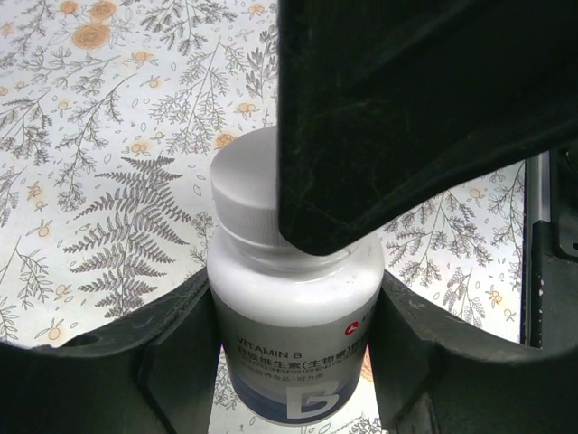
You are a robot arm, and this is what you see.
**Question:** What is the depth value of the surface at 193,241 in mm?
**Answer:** 329 millimeters or so.

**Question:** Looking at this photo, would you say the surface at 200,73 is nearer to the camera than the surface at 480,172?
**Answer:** Nope.

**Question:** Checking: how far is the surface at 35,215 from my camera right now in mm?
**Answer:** Depth: 338 millimeters.

